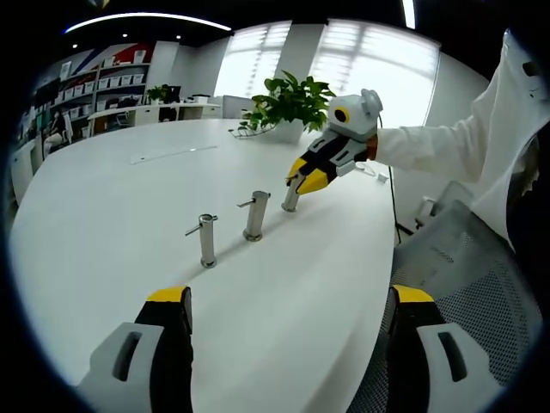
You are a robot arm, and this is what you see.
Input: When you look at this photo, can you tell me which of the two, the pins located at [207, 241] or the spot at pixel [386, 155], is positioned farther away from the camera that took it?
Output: spot at pixel [386, 155]
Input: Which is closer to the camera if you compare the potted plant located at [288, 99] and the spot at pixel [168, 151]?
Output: spot at pixel [168, 151]
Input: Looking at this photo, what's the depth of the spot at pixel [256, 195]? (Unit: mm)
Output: 211
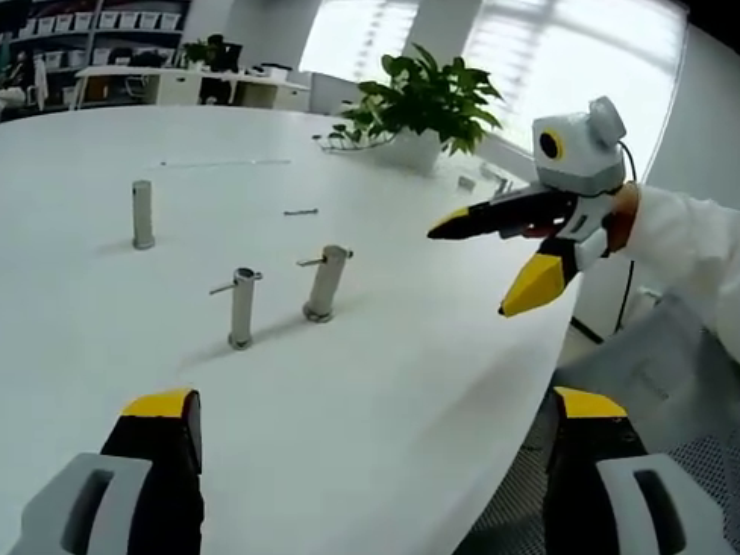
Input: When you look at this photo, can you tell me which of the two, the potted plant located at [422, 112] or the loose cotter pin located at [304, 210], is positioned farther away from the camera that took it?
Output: potted plant
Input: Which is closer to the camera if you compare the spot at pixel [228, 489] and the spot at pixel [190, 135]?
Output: spot at pixel [228, 489]
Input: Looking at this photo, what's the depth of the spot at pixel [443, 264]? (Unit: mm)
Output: 435
